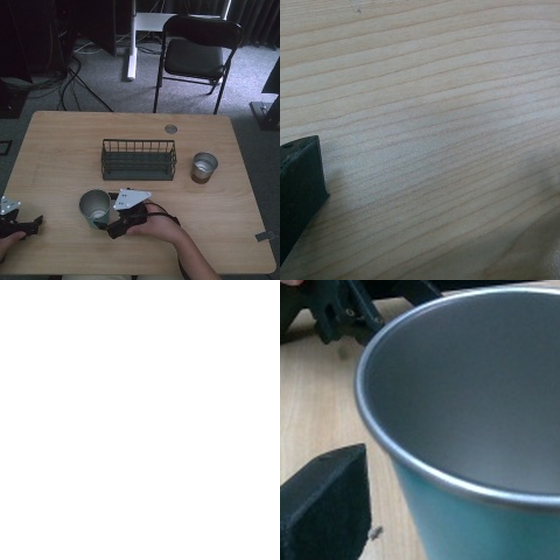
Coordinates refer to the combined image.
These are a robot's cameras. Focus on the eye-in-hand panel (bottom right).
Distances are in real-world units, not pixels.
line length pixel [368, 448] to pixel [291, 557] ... 17.3 cm.
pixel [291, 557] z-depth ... 6.5 cm.
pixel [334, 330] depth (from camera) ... 25.8 cm.
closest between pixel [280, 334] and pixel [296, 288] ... Pixel [296, 288].
